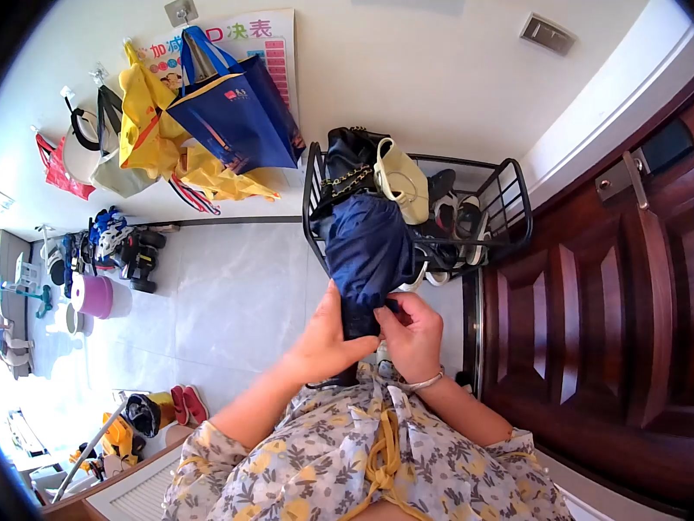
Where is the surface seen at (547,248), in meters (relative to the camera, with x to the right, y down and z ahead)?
(0.733, -0.048, 0.773)

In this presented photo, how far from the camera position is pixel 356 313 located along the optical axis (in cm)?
31.7

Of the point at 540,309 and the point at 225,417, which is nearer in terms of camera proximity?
the point at 225,417

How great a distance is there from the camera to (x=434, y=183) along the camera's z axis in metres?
0.83

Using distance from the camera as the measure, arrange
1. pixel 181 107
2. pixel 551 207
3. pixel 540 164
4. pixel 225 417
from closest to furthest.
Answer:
pixel 225 417 < pixel 181 107 < pixel 540 164 < pixel 551 207

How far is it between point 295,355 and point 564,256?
0.88 m

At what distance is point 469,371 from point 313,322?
1.26 meters

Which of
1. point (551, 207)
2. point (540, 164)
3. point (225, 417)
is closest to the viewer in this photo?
point (225, 417)

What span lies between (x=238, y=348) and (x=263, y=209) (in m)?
0.75

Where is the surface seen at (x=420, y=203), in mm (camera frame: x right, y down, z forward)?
(187, -148, 657)

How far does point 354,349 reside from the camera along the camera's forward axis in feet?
0.90

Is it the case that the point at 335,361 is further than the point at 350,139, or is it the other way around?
the point at 350,139

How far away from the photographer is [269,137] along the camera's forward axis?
0.62 meters

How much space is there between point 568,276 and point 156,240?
6.788 ft

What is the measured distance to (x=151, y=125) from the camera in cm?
46.6

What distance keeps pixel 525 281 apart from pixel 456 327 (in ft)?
1.52

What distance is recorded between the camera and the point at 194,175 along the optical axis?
2.693 ft

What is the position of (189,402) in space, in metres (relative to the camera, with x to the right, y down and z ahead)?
(-0.904, 0.777, 1.144)

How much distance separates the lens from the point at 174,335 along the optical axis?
4.309 feet

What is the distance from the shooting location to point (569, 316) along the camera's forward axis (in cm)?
60.8

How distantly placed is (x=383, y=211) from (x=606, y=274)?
69.0cm

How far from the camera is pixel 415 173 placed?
2.192 feet

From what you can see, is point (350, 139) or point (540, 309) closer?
point (350, 139)
